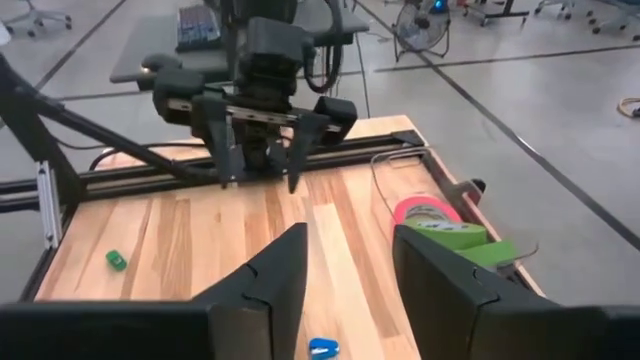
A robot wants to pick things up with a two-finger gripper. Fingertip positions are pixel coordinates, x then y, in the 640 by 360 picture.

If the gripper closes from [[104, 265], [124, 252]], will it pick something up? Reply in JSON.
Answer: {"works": true}

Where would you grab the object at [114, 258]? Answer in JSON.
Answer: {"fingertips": [[105, 269], [128, 254]]}

